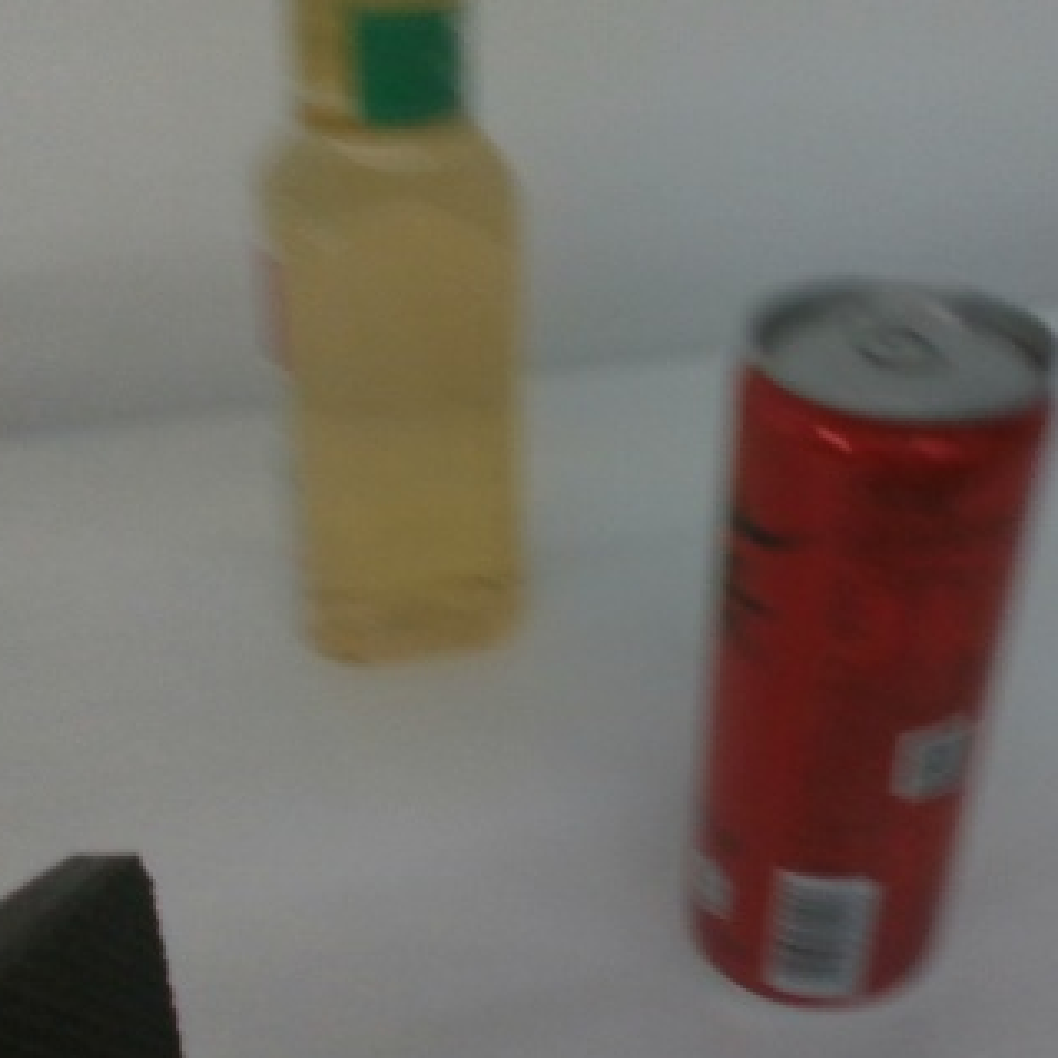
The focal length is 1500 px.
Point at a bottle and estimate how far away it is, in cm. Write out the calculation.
Pixel: (386, 194)
Opposite edges: (272, 322), (520, 306)
Size in the image = sqrt((520 - 272)^2 + (322 - 306)^2) = 249 px
True size ≈ 5.9 cm
Depth = focal length * true size / size in the image = 1500 * 5.9 / 249 = 35.5 cm
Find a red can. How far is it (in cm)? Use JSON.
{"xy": [897, 389], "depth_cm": 24.7}
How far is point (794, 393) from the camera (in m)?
0.243
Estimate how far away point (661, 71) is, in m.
0.568
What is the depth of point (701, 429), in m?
0.527
